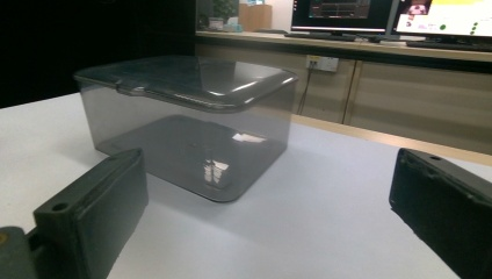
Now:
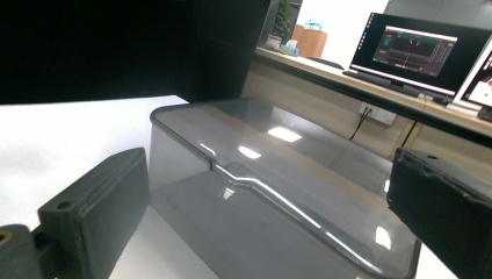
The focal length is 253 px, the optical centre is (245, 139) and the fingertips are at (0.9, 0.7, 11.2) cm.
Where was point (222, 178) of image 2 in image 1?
[126, 94]
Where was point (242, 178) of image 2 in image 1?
[137, 87]
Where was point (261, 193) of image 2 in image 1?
[151, 91]
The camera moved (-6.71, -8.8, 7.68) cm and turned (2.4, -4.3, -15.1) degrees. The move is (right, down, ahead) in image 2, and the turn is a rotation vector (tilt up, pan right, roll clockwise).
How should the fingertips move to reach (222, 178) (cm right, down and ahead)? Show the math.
Same point in image 1: (126, 94)
Lens distortion: small
Without the rotation = (126, 94) rotated by (-2.4, 4.3, 15.1) degrees = (163, 80)
Shift in y = 80 − 178 = -98 px
Pixels from centre = 80 − 139 = -59 px
Depth = (focal length × move down − pixels from centre × move ahead) / shift = (253 × (-8.8) − (-59) × 7.68) / (-98) = (-2226.4 − (-453.12)) / (-98) = -1773.28 / (-98) = 18.1 cm
Right of the camera = (x − centre x) × depth / focal length = (222 − 245) × 18.1 / 253 = -1.6 cm
Down from the camera = (y − centre y) × depth / focal length = (178 − 139) × 18.1 / 253 = 2.8 cm
Offset = (right, down, depth) − fingertips = (-1.6, 2.8, 18.1) − (0.9, 0.7, 11.2) = (-2.5, 2.1, 6.9) cm
Between the fingers? no
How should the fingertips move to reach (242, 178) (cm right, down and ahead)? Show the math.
Same point in image 1: (137, 87)
Lens distortion: small
Without the rotation = (137, 87) rotated by (-2.4, 4.3, 15.1) degrees = (175, 76)
Shift in y = 76 − 178 = -102 px
Pixels from centre = 76 − 139 = -63 px
Depth = (focal length × move down − pixels from centre × move ahead) / shift = (253 × (-8.8) − (-63) × 7.68) / (-102) = (-2226.4 − (-483.84)) / (-102) = -1742.56 / (-102) = 17.1 cm
Right of the camera = (x − centre x) × depth / focal length = (242 − 245) × 17.1 / 253 = -0.2 cm
Down from the camera = (y − centre y) × depth / focal length = (178 − 139) × 17.1 / 253 = 2.6 cm
Offset = (right, down, depth) − fingertips = (-0.2, 2.6, 17.1) − (0.9, 0.7, 11.2) = (-1.1, 1.9, 5.9) cm
Between the fingers? no
